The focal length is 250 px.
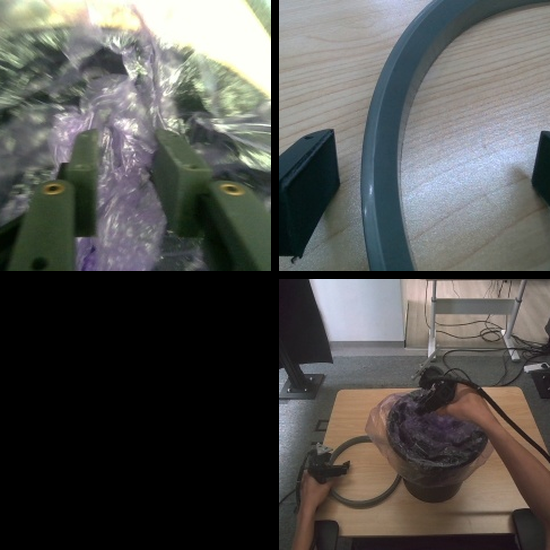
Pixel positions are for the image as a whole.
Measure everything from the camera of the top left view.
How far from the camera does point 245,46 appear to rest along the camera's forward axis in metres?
0.464

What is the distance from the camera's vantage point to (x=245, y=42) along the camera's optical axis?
1.531ft

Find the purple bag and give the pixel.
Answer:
[120,226]

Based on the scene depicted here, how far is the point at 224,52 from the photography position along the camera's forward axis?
0.456 metres

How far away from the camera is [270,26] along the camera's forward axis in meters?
1.282

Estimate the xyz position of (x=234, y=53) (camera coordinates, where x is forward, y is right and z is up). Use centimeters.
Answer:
(45.8, 17.3, 14.5)

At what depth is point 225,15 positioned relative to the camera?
18.78 inches

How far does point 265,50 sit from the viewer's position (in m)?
0.467

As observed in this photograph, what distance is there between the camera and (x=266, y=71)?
456 millimetres

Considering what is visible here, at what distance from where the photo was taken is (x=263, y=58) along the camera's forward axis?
463mm
